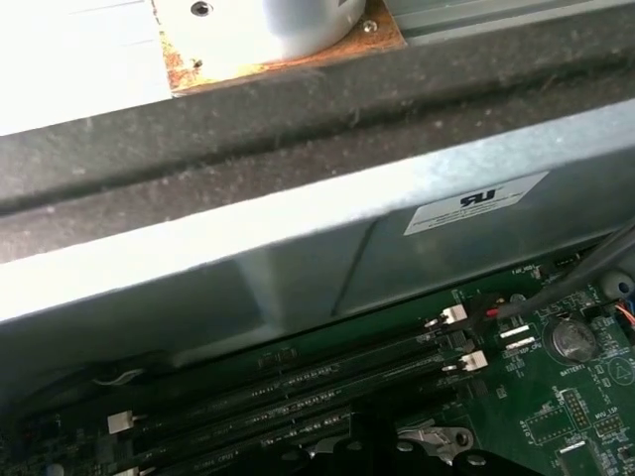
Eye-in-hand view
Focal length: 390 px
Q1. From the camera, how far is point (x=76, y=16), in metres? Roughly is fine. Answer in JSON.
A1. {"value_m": 0.27}

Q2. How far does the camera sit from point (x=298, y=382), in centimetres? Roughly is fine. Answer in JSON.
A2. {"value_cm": 17}

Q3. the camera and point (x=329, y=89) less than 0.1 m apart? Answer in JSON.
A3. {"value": true}

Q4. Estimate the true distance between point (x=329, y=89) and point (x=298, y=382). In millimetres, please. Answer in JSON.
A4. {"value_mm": 152}

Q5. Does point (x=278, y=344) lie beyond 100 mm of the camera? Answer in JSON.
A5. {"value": true}

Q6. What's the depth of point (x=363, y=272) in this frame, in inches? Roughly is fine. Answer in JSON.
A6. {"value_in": 5}

